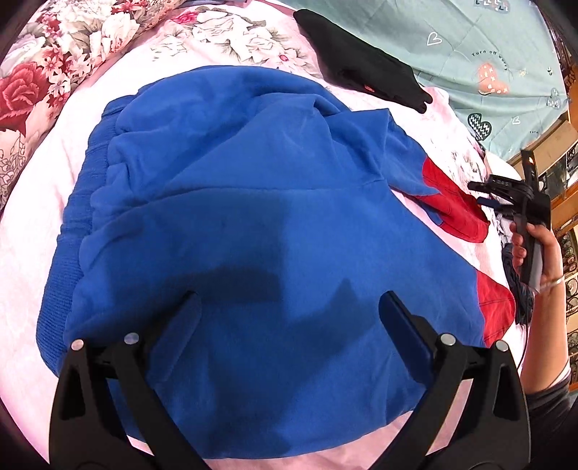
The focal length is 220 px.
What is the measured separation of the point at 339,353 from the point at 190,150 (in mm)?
167

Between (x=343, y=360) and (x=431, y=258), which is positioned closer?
(x=343, y=360)

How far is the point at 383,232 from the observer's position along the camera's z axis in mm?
180

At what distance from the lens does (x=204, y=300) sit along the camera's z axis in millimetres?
111

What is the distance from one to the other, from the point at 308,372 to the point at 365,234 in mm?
112

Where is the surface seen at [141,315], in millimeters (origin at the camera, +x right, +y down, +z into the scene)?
(-76, 44, 91)

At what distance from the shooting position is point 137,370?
0.046 m

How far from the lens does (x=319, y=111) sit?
181 mm

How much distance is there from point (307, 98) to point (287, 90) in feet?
0.066

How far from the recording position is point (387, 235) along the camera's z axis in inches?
7.17

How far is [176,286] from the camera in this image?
0.105m

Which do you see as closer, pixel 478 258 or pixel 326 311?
pixel 326 311

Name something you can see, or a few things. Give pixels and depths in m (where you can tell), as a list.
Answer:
- teal printed cover (488, 43)
- black garment (361, 62): 0.256 m
- red-flowered quilt (54, 72)
- pink floral bedsheet (33, 253)

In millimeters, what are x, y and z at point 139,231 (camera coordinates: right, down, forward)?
(-81, 1, 102)

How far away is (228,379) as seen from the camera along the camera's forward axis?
0.100 meters

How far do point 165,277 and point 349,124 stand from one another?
0.603 feet

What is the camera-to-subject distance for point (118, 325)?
0.083m

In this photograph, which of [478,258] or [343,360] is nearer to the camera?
[343,360]
